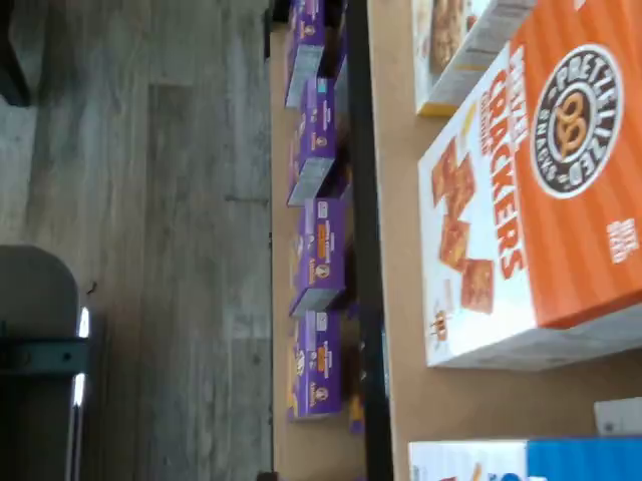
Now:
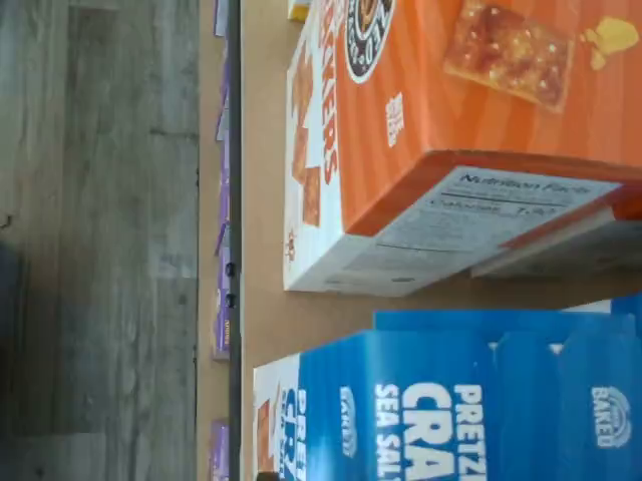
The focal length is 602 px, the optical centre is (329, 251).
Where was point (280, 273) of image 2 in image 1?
[423, 350]
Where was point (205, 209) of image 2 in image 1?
[278, 272]
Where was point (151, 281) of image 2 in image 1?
[227, 342]
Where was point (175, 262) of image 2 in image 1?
[248, 322]
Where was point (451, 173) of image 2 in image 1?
out of view
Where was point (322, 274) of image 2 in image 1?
[481, 354]
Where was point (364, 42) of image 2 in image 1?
[566, 164]
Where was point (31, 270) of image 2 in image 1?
[115, 332]
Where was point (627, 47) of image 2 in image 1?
out of view
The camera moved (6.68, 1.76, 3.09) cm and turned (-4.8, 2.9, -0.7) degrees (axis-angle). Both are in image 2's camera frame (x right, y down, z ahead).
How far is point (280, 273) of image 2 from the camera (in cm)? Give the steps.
In image 1: (423, 350)
Lens distortion: small
Corrected for the turn = (423, 350) rotated by (4.8, -2.9, 0.7) degrees = (390, 299)
Disparity in x = 390 - 280 = 110 px
Pixels from centre = 390 - 329 = 61 px
Depth = (focal length * move right - pixels from centre * move ahead) / disparity = (602 * 6.68 - 61 * 3.09) / 110 = (4021.36 - 188.49) / 110 = 3832.87 / 110 = 34.8 cm
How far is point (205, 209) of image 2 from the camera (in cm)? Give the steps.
In image 1: (278, 272)
Lens distortion: small
Corrected for the turn = (278, 272) rotated by (4.8, -2.9, 0.7) degrees = (247, 221)
Disparity in x = 247 - 205 = 42 px
Pixels from centre = 247 - 329 = -82 px
Depth = (focal length * move right - pixels from centre * move ahead) / disparity = (602 * 6.68 - (-82) * 3.09) / 42 = (4021.36 - (-253.38)) / 42 = 4274.74 / 42 = 101.8 cm
